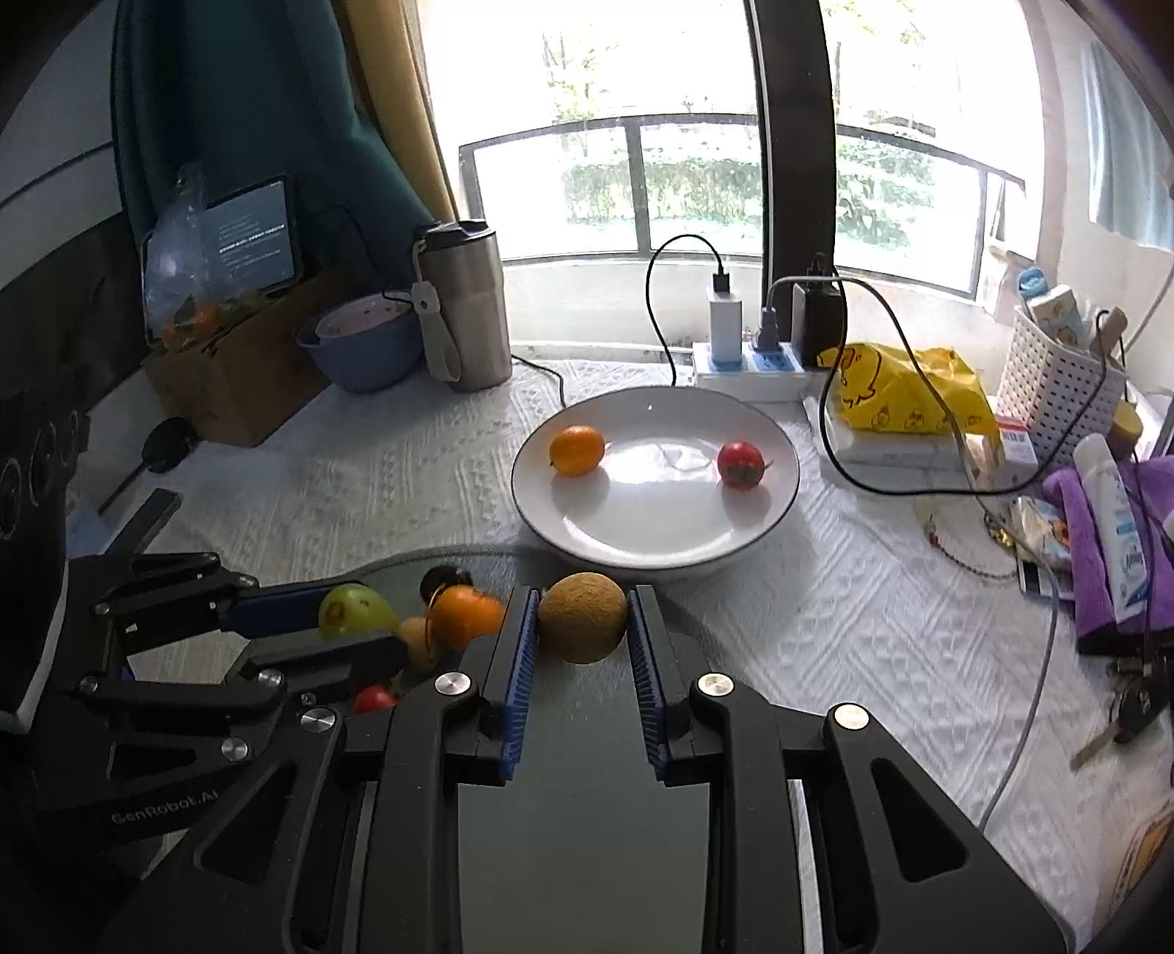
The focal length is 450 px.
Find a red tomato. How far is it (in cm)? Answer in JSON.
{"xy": [741, 464], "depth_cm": 25.7}
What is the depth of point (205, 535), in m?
0.305
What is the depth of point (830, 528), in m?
0.243
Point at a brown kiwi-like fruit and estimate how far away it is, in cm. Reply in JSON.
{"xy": [582, 616], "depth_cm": 11.0}
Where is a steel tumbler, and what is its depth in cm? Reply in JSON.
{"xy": [466, 309], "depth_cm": 37.8}
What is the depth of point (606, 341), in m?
1.900
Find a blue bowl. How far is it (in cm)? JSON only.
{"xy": [364, 347], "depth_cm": 40.8}
